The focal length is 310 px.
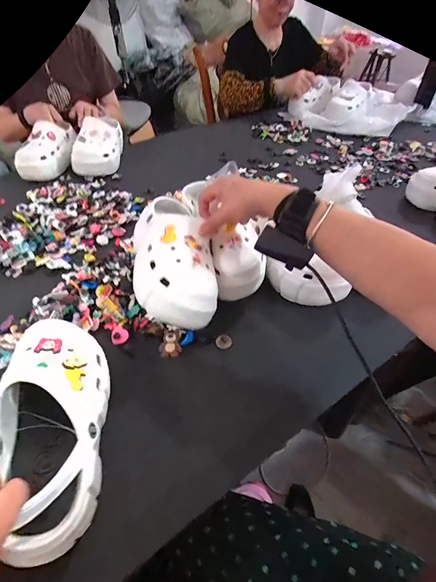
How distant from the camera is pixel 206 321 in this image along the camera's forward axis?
1.409ft

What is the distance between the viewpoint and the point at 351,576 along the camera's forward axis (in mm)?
382

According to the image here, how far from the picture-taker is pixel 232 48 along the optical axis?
4.313ft

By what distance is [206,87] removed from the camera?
1465mm

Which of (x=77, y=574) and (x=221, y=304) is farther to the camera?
(x=221, y=304)

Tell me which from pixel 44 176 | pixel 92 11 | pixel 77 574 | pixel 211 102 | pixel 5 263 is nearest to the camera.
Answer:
pixel 77 574

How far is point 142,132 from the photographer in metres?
2.274

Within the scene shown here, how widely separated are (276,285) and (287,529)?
36.5 cm

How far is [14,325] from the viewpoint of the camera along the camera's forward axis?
49.0cm

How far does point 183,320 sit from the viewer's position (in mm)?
420

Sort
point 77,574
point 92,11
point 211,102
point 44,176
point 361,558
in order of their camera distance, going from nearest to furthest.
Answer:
point 77,574, point 361,558, point 44,176, point 211,102, point 92,11

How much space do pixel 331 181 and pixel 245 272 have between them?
0.247 m

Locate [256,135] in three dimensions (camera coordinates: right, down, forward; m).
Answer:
(0.131, -0.531, 1.065)

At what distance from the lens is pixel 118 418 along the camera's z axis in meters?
0.430

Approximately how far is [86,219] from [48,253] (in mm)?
107

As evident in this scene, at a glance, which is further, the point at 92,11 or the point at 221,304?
the point at 92,11

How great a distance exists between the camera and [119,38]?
223.7 cm

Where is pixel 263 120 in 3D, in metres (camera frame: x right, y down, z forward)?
(0.159, -0.601, 1.100)

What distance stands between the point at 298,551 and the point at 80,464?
32.8cm

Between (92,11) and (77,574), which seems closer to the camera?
(77,574)

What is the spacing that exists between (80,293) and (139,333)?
5.13 inches

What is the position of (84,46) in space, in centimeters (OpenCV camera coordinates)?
(-41.6, -75.9, 97.0)

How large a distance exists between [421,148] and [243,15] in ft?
5.598
